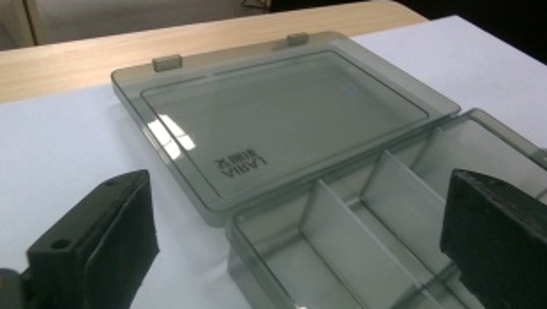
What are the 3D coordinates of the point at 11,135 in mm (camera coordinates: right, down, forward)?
(-152, -11, 216)

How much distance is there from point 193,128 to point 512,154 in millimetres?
200

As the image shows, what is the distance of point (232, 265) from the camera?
177mm

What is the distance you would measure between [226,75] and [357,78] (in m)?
0.112

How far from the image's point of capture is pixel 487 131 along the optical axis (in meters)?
0.251

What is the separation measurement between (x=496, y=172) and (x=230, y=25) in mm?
297

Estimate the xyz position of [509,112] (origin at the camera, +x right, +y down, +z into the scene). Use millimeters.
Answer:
(210, -38, 349)

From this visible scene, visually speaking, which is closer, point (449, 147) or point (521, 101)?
point (449, 147)

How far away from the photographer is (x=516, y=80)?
399mm

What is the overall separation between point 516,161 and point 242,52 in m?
0.216

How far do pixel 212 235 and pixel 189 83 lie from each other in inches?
5.08

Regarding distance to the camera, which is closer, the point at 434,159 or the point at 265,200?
the point at 265,200

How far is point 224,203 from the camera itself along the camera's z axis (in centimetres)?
17.5

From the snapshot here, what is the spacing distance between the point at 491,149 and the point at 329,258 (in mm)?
133

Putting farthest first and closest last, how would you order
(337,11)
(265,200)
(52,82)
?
(337,11)
(52,82)
(265,200)

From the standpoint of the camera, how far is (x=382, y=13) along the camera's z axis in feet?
1.712

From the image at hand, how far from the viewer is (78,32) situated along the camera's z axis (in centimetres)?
157.1

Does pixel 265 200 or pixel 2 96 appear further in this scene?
pixel 2 96

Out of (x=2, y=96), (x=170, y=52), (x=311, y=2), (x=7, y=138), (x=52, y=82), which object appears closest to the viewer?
(x=7, y=138)

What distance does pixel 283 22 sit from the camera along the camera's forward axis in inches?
17.58

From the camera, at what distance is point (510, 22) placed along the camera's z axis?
87.7cm

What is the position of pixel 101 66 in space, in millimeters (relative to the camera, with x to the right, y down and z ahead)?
(-145, -74, 319)

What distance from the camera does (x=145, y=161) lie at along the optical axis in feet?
0.727
